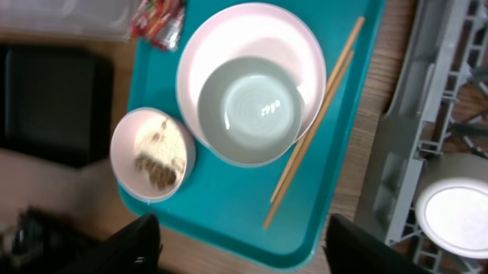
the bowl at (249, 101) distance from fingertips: 23.4 centimeters
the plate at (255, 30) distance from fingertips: 26.4 centimeters
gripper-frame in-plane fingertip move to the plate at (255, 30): right: 1.5 centimeters, up: 6.4 centimeters
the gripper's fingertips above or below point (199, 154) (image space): below
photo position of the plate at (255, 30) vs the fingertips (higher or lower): higher
